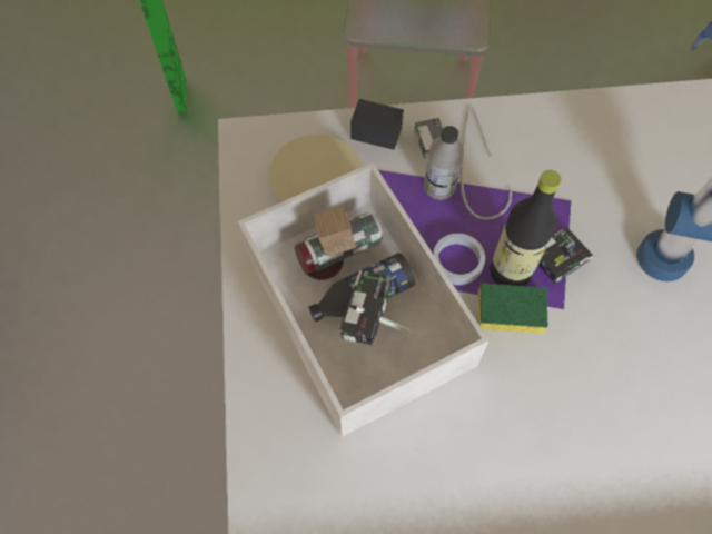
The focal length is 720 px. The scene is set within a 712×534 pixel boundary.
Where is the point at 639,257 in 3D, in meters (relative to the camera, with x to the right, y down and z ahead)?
(0.515, -0.017, 1.315)

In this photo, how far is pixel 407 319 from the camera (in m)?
1.27

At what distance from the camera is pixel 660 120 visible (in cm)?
147.3

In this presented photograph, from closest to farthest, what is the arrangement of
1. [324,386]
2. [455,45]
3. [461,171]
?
[324,386] → [461,171] → [455,45]

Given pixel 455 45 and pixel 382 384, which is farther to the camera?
pixel 455 45

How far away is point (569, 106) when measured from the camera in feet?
4.89

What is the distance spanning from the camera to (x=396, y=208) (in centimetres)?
124.1

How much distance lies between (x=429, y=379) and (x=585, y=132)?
64.7cm

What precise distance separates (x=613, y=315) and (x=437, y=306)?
0.31 metres

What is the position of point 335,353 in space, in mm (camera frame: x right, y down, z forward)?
(-35, 148, 1240)

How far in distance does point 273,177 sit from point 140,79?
1519 millimetres

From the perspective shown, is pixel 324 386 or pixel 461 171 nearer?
pixel 324 386

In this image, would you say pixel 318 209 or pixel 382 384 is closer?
pixel 382 384

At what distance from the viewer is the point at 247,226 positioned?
1.24 metres

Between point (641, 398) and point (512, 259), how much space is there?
318 mm

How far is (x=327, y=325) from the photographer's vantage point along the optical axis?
1.26 metres

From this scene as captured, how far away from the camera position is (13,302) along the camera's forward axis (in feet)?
7.42

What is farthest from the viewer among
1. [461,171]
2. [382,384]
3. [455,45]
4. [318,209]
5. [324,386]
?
[455,45]

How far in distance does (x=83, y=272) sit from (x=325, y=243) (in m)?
1.38

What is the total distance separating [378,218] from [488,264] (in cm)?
22.1

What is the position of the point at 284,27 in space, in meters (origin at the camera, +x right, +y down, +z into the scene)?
(-0.277, -0.924, 2.786)

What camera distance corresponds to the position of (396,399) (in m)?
1.15

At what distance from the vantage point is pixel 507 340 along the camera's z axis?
125.6 cm
